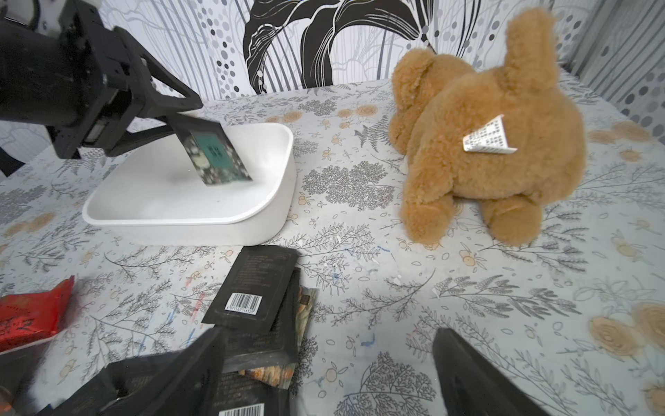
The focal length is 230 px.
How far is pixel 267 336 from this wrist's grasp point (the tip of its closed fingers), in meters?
0.132

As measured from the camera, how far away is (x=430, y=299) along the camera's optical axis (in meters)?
0.218

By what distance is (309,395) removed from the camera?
18.6cm

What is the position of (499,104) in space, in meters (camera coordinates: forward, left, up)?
(0.162, -0.119, 0.067)

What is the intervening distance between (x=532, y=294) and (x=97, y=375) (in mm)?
393

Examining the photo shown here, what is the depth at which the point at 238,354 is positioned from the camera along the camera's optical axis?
19.9cm

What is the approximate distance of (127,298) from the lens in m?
0.265

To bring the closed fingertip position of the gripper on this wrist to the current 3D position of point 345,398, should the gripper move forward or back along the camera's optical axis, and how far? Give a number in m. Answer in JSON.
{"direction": "forward", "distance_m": 0.087}

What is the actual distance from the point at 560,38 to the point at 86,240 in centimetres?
87.5

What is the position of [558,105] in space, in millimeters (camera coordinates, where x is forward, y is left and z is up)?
(161, -159, 66)

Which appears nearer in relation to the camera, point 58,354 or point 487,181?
point 487,181

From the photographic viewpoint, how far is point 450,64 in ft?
0.904

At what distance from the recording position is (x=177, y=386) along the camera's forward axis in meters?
0.067

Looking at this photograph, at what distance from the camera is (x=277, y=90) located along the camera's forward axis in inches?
22.13

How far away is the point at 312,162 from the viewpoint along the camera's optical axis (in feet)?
1.206

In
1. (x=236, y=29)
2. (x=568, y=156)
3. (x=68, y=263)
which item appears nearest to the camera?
(x=568, y=156)

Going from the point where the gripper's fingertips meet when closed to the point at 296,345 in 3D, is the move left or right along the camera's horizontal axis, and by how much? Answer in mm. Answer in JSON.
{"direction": "left", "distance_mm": 29}

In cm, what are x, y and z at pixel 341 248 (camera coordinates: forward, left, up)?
(26.5, -1.4, -4.2)

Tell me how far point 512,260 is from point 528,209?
0.157 ft

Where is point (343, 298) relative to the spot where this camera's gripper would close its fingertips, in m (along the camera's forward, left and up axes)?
(0.134, -0.013, -0.033)

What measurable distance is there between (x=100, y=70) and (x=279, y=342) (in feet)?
0.814

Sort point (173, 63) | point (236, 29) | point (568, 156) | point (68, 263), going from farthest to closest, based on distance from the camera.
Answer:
point (173, 63)
point (236, 29)
point (68, 263)
point (568, 156)

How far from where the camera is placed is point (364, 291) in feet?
0.758

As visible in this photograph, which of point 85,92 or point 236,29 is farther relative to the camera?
point 236,29

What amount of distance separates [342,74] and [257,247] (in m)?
0.428

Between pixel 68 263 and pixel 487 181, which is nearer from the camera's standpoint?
pixel 487 181

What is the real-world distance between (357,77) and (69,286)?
576 millimetres
